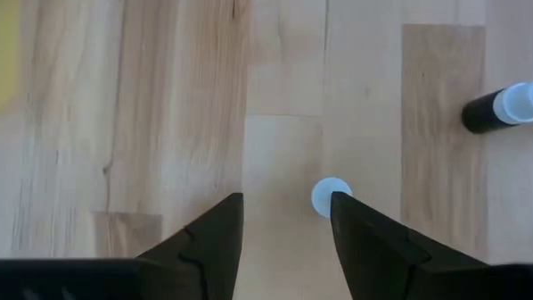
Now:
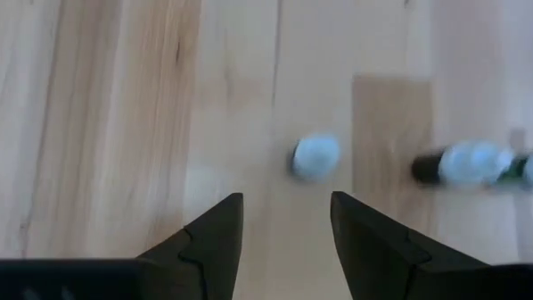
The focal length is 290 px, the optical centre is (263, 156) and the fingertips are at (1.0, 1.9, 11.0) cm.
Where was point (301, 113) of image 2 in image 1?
[353, 67]
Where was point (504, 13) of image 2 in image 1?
out of view
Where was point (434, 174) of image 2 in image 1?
[485, 118]
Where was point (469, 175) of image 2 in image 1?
[523, 116]
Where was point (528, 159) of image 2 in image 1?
out of view
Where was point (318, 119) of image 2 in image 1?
[368, 72]
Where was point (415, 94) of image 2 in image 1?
[467, 40]
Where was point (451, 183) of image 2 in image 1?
[503, 124]
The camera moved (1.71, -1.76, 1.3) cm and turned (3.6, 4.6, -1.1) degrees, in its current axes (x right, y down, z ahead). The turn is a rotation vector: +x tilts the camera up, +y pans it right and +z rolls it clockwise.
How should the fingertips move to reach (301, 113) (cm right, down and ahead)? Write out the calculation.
Same point in image 1: (353, 67)
Lens distortion: small
Without the rotation = (353, 67) rotated by (-3.6, -4.6, 1.1) degrees = (328, 90)
Parallax in x = 328 - 301 = 27 px
Pixels from centre = 328 - 263 = 65 px
Depth = (focal length · move right - pixels from centre · move ahead) / parallax = (290 · 1.71 - 65 · 1.3) / 27 = (495.9 - 84.5) / 27 = 411.4 / 27 = 15.2 cm
Right of the camera = (x - centre x) · depth / focal length = (301 - 263) · 15.2 / 290 = 2.0 cm
Down from the camera = (y - centre y) · depth / focal length = (113 - 156) · 15.2 / 290 = -2.3 cm
From the fingertips = (right, down, depth) - fingertips = (2.0, -2.3, 15.2) - (1.0, 1.9, 11.0) = (1.0, -4.2, 4.2) cm
If I closed now, would that point be between the fingertips? no
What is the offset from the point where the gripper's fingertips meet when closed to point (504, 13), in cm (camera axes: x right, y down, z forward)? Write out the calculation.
Same point in image 1: out of view, so can't triangulate
Estimated depth ≈ 17.1 cm
Right of the camera ≈ 14.4 cm
Down from the camera ≈ -8.5 cm
From the fingertips = (right, down, depth) - fingertips = (14.4, -8.5, 17.1) - (1.0, 1.9, 11.0) = (13.4, -10.4, 6.1) cm
If I closed now, would that point be between the fingertips? no
